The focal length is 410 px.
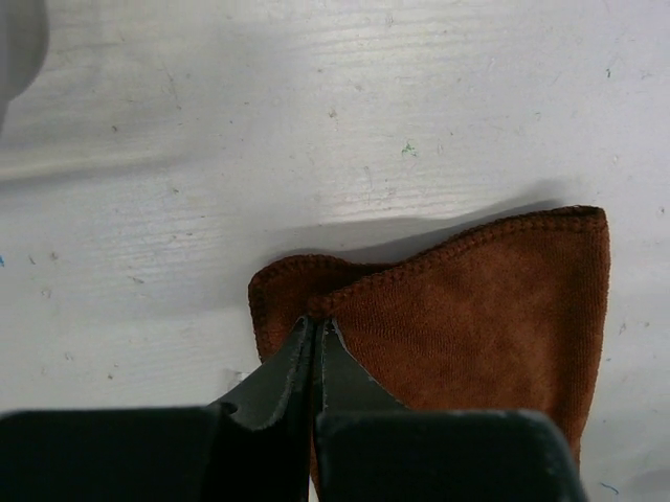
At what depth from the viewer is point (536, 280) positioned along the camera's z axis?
18.1 cm

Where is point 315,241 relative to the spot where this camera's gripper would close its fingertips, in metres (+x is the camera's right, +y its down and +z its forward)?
(-0.003, -0.030, 0.021)

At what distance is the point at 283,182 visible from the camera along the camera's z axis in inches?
6.21

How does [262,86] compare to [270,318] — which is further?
[270,318]

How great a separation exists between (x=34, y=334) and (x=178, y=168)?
9.3cm

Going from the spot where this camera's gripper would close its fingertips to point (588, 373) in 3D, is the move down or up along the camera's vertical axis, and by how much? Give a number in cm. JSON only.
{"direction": "down", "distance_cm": 3.4}

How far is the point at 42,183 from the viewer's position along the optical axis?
0.143 meters

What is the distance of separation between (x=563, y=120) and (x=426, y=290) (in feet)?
0.296

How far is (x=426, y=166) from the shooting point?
165 millimetres

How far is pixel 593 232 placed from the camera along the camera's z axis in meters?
0.167

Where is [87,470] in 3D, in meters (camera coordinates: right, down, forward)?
(-0.019, 0.016, 0.030)

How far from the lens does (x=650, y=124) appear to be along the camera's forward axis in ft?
0.573

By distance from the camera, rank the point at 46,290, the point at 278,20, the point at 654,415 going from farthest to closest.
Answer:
the point at 654,415 → the point at 46,290 → the point at 278,20

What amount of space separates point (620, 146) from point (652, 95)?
0.023 meters

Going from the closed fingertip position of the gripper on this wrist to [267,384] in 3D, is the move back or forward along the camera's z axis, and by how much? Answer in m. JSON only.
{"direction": "back", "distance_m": 0.062}

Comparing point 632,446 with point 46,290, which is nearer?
point 46,290

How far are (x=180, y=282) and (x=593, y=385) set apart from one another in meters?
0.203

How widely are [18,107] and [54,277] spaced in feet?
0.205

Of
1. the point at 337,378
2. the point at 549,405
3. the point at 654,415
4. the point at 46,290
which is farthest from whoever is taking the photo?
the point at 654,415

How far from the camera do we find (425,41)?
0.147 m

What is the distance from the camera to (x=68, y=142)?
0.459 ft

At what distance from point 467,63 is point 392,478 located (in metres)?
0.157

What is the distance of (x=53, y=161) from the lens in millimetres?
141

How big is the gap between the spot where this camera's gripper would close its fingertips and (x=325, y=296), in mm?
19

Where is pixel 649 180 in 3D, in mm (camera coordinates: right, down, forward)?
(142, -34, 186)

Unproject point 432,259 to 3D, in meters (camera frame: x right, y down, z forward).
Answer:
(0.038, 0.002, 0.168)

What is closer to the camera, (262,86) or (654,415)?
(262,86)
